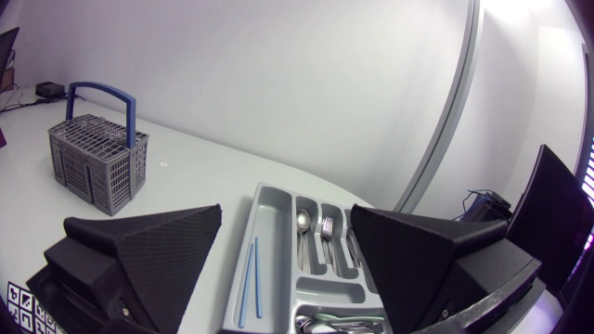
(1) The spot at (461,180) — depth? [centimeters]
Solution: 89.1
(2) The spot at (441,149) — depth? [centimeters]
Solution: 55.9
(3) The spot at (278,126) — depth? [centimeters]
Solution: 77.7
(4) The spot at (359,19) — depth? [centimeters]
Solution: 63.3
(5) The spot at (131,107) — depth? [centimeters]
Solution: 27.4
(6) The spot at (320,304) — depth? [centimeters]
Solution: 24.9
